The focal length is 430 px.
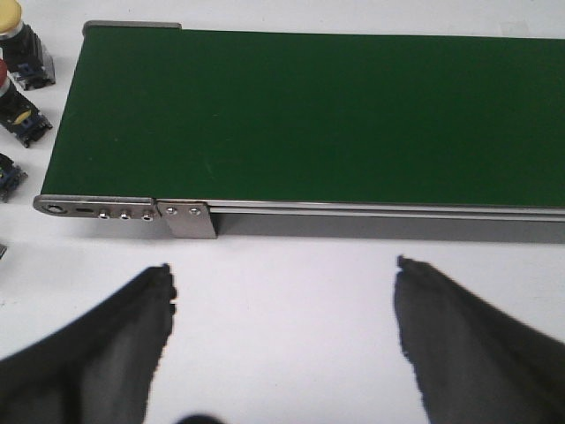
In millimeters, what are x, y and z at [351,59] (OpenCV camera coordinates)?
(53, -103, 337)

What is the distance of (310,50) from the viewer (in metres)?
0.34

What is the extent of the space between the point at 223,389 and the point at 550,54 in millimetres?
352

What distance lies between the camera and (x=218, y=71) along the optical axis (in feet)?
1.09

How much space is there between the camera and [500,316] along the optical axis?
0.08m

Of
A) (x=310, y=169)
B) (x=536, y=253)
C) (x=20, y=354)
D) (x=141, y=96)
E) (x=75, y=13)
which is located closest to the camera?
(x=20, y=354)

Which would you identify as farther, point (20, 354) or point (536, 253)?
point (536, 253)

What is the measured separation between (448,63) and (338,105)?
0.10m

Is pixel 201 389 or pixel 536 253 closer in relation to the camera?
pixel 201 389

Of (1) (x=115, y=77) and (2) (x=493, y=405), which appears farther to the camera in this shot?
(1) (x=115, y=77)

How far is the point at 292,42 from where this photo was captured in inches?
13.52

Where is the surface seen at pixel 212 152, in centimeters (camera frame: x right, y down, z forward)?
(-5.0, -2.8, 30.2)

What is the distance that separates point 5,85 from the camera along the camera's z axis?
33.1cm

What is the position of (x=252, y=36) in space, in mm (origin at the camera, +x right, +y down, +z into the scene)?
(-25, -124, 345)

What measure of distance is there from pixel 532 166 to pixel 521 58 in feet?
0.31

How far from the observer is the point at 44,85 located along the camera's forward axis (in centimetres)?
40.4

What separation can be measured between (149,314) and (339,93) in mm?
258

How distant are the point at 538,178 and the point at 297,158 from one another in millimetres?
163

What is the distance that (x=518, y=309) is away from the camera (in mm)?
330

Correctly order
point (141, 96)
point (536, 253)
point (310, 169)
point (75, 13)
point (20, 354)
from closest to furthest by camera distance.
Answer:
point (20, 354) → point (310, 169) → point (141, 96) → point (536, 253) → point (75, 13)

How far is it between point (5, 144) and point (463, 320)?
41.0 cm

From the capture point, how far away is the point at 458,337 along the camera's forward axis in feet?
0.28

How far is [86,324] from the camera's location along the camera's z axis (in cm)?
8.2
